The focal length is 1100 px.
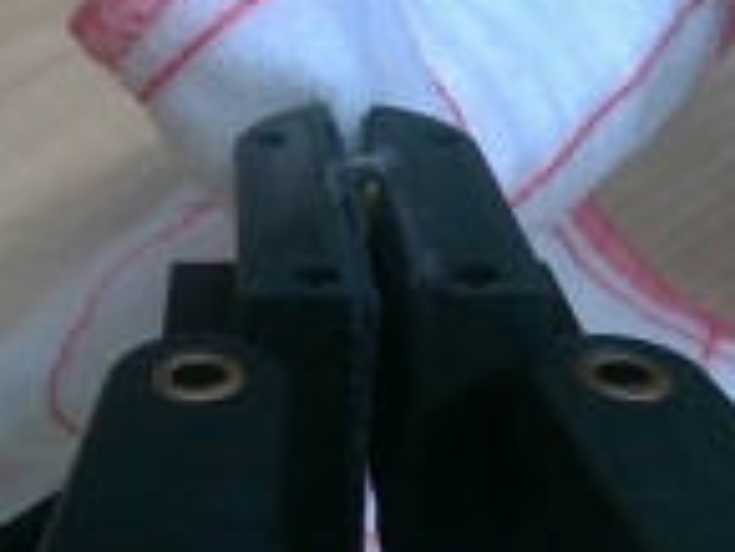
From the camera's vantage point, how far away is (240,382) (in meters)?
0.07

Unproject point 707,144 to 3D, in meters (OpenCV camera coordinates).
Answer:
(0.087, -0.035, 0.293)

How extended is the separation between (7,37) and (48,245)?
0.06m

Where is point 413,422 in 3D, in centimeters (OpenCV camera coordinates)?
(0.3, 1.0, 8.0)

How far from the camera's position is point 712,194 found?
28.0 centimetres

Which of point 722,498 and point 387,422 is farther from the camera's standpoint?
point 387,422

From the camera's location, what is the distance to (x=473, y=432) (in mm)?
80

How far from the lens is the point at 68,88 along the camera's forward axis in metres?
0.24

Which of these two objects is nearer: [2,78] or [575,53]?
[575,53]

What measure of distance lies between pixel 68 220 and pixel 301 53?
0.13 m

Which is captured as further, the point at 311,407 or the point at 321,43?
the point at 321,43

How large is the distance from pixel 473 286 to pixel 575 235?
173mm

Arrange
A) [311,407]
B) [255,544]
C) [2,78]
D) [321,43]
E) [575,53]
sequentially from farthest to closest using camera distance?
[2,78], [575,53], [321,43], [311,407], [255,544]

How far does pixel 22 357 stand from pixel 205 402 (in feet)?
0.44

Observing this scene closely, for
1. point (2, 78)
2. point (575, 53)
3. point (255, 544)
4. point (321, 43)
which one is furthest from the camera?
point (2, 78)

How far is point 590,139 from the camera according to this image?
15.8 centimetres

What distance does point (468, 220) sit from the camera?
0.09m

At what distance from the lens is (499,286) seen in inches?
3.09

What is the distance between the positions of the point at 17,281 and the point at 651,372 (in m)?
0.16

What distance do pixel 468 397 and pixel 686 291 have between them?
0.19 m

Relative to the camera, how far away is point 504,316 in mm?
78

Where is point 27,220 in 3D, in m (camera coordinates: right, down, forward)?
(-0.068, -0.011, 0.215)

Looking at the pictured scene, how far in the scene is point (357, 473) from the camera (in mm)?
81
